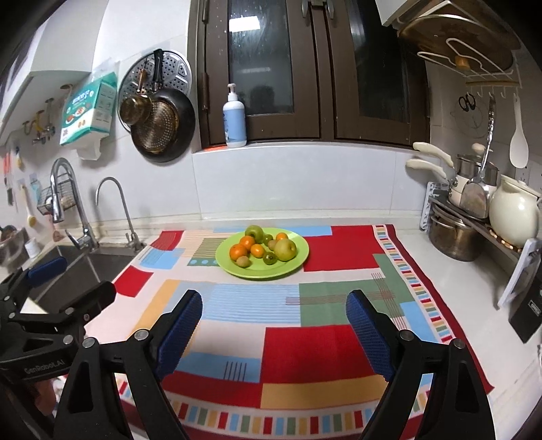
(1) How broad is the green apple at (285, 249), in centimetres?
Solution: 4.8 cm
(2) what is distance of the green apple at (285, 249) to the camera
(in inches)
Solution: 17.5 in
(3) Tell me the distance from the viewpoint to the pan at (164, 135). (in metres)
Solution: 0.467 m
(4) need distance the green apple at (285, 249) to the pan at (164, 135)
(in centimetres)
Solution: 44.1 cm
